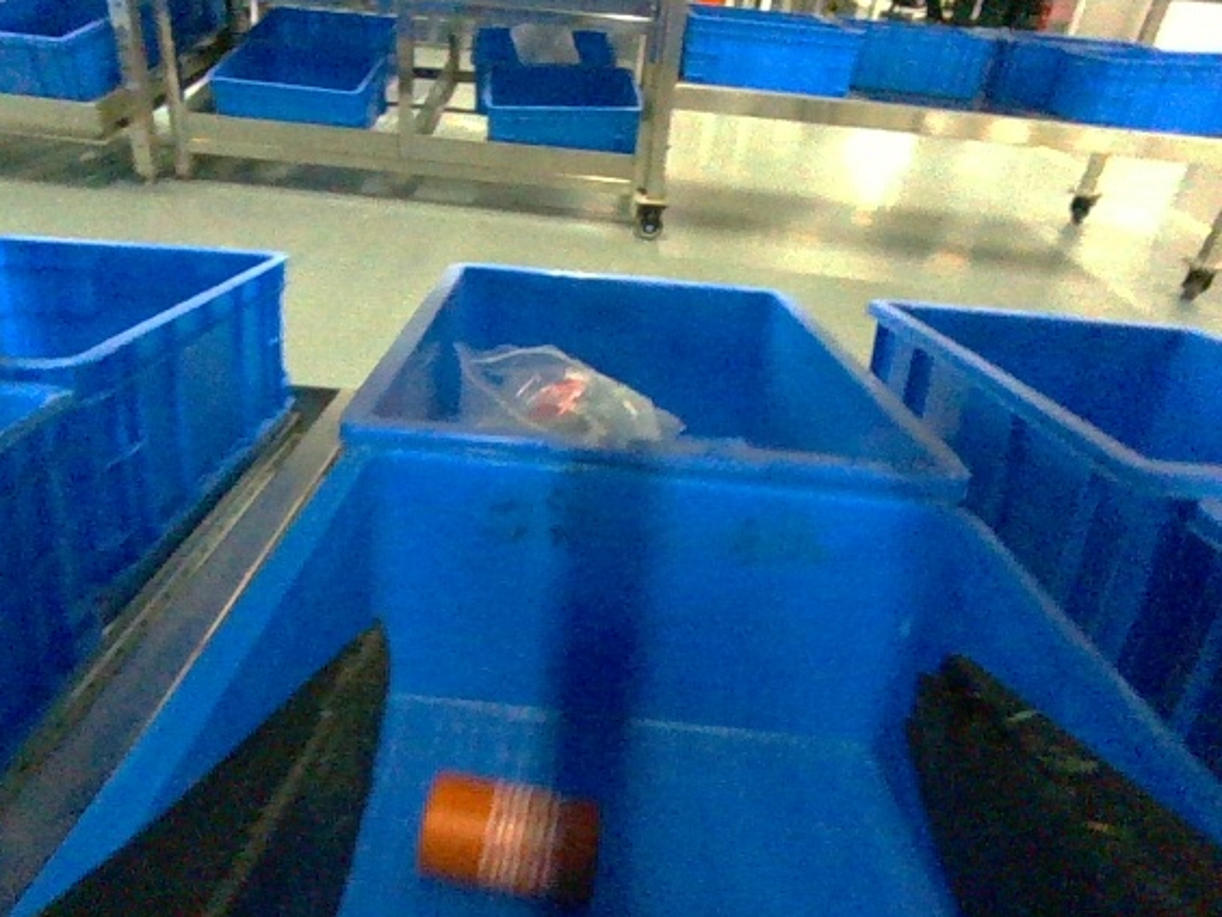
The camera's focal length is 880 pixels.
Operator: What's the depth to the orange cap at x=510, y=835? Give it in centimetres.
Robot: 39.4 cm
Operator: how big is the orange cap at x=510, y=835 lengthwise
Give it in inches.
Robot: 3.2 in
